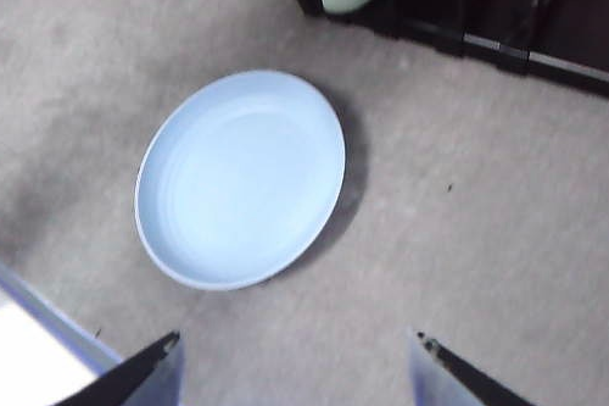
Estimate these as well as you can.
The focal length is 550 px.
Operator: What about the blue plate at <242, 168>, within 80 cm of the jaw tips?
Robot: yes
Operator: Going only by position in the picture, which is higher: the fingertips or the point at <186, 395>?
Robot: the fingertips
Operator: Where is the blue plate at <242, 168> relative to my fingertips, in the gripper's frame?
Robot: left: 5.6 cm, down: 4.8 cm and forward: 37.2 cm
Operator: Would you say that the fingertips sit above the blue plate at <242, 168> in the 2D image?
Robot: no
